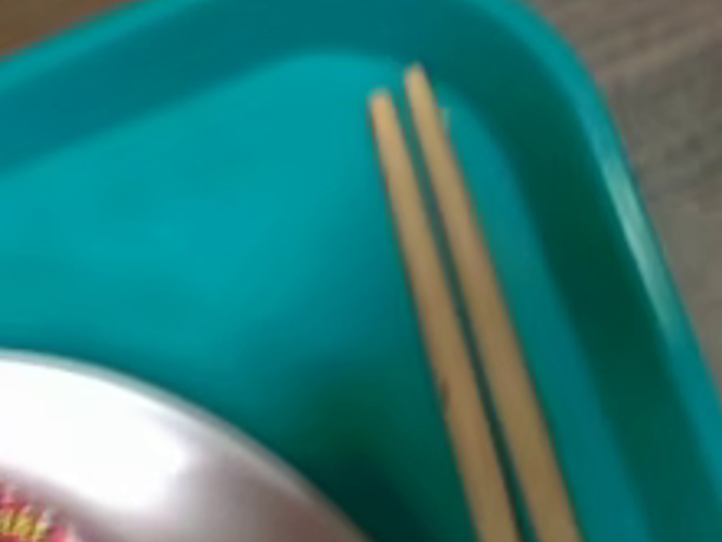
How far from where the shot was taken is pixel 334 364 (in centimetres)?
18.5

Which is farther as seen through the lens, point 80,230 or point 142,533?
point 80,230

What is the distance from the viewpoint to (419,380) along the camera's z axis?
183 mm

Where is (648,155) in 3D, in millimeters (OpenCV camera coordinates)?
(48, -19, 184)

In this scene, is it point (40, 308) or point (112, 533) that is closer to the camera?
point (112, 533)

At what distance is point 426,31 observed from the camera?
7.25 inches

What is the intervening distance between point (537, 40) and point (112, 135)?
77mm

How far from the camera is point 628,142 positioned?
0.18m

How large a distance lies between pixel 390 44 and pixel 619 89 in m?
0.04

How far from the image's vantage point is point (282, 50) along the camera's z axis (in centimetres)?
19.0

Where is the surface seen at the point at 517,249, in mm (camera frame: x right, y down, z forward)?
(26, -3, 184)

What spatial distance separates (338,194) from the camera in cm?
18.9

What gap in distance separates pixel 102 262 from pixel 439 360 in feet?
0.21

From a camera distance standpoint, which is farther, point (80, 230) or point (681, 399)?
point (80, 230)

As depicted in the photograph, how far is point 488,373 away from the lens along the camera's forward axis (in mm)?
180

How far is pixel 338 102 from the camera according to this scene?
0.19 metres

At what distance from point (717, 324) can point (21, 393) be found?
0.381ft

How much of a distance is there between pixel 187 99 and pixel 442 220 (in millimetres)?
51

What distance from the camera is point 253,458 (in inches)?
6.51

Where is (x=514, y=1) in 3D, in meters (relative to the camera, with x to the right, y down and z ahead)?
(0.024, -0.043, 0.177)
